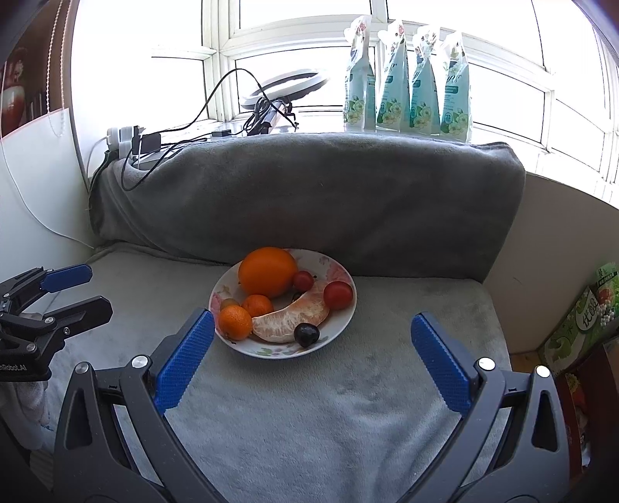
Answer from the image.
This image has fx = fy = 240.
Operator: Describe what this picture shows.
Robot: A patterned plate of round orange, red and dark fruit and a peeled citrus piece sits on grey fabric between open robot gripper jaws, with cables and four upright pouches on a ledge by bright windows behind it.
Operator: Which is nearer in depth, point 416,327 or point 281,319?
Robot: point 416,327
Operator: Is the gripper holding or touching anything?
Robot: No, the gripper's blue-padded jaws are open and empty.
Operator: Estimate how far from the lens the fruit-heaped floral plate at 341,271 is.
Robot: 30.8cm
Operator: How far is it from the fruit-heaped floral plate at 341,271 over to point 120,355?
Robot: 33.3cm
